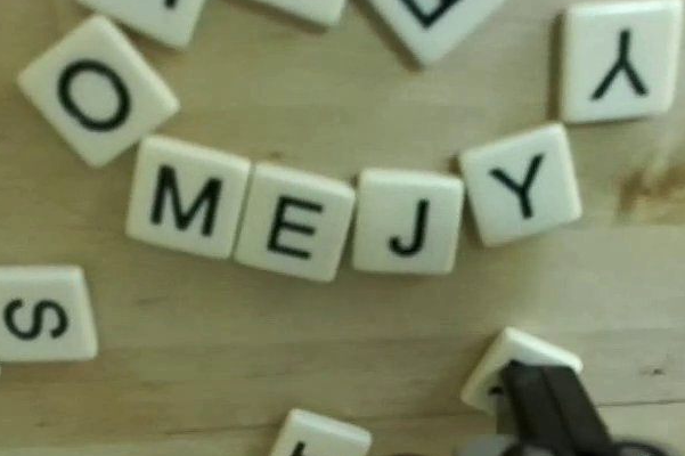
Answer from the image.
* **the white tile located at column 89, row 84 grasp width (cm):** 1.9
